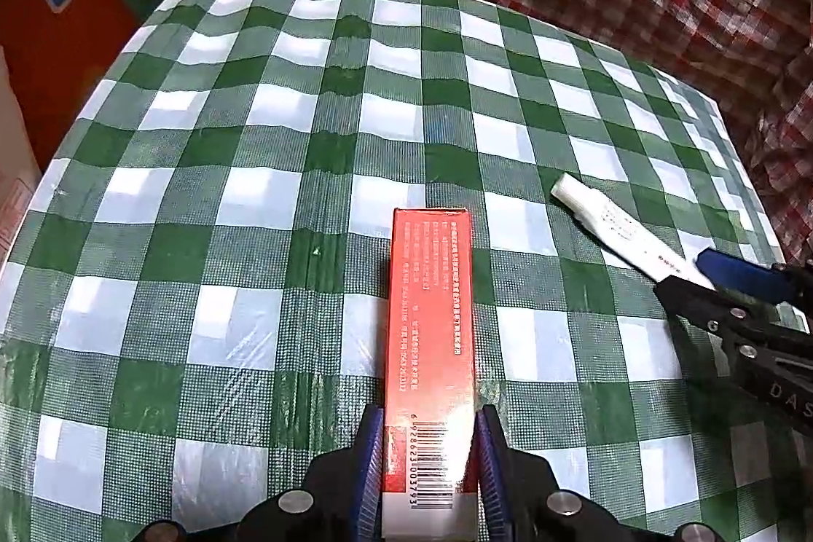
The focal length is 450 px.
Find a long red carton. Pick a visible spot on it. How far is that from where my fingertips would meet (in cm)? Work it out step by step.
Where the fingertips would meet: at (431, 422), depth: about 13.1 cm
Long red carton: at (429, 411), depth: about 11.8 cm
Forward = object depth - fingertip depth = 11.8 - 13.1 = -1.3 cm
Right of the fingertips: about -0.1 cm
Down from the fingertips: about -0.6 cm
Straight-line distance = sqrt(forward^2 + right^2 + down^2) = sqrt((-1.3)^2 + (-0.1)^2 + (-0.6)^2) = 1.4 cm
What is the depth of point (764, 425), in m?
0.186
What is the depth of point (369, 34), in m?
0.241
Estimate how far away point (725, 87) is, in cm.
47.6
